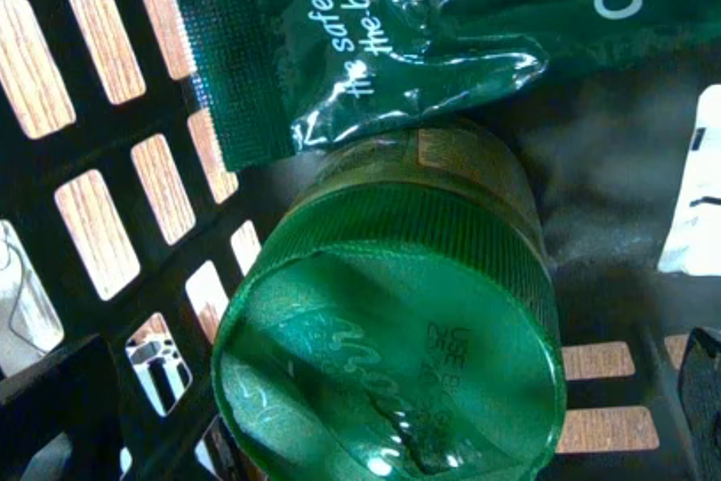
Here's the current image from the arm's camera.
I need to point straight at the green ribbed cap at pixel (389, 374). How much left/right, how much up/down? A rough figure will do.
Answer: left by 1 millimeter, then down by 6 millimeters
